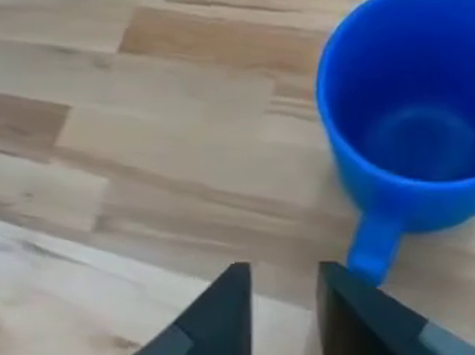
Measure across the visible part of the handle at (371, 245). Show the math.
Physical span ≈ 1.6 cm
Opposite edges: (354, 239), (394, 254)
Span in pixels = √((394 - 354)² + (254 - 239)²) = 43 px
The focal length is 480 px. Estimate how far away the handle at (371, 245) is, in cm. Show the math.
Distance = focal length × physical span / span in pixels = 480 × 1.6 / 43 = 17.9 cm
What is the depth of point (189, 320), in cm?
7.6
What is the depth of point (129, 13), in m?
0.341
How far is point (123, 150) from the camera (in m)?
0.309
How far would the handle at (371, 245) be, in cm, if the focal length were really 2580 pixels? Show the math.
Distance = focal length × physical span / span in pixels = 2580 × 1.6 / 43 = 96.0 cm
